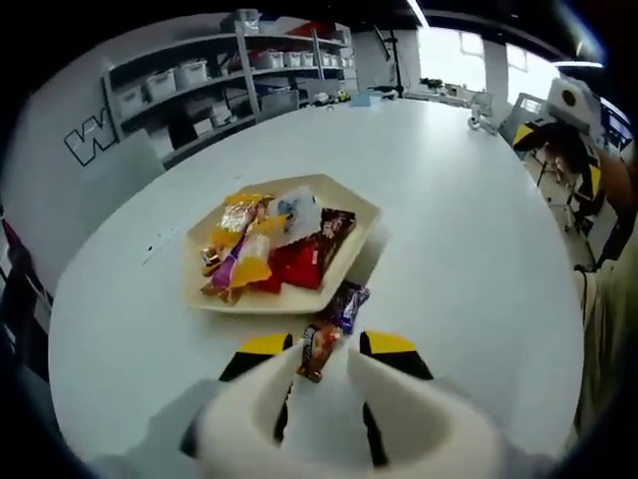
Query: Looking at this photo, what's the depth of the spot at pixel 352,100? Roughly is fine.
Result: 40 inches
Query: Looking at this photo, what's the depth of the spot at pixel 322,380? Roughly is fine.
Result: 5 inches
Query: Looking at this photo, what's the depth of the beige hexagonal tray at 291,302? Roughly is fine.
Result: 6 inches
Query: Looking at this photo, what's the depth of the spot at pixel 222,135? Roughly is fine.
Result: 82 inches
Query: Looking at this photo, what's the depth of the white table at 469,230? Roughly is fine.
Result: 8 inches
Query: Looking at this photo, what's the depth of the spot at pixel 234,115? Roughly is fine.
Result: 82 inches
